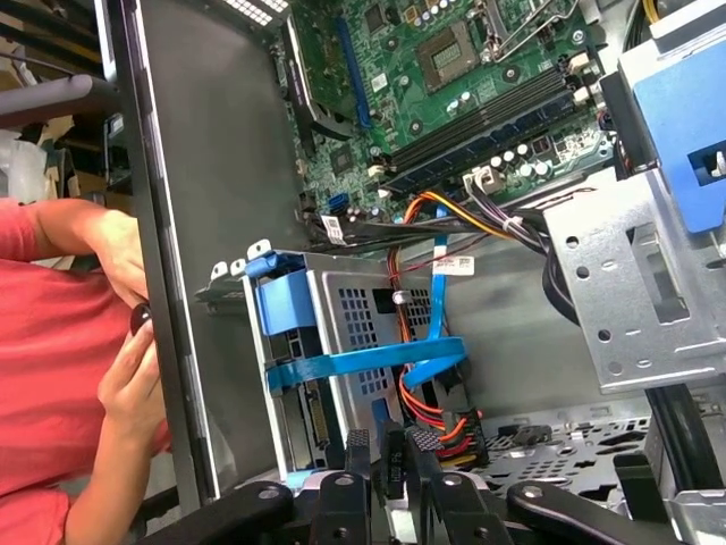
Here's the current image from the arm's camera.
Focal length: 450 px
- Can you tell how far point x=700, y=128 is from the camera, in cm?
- It's about 11.7 cm away.
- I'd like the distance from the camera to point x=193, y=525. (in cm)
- The camera is 9.4 cm from point x=193, y=525.
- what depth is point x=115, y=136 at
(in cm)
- That's 211.3 cm.
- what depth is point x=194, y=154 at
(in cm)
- Point x=194, y=154 sits about 30.1 cm away.
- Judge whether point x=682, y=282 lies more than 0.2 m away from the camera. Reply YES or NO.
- NO
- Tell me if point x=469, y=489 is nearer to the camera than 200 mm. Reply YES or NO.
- YES
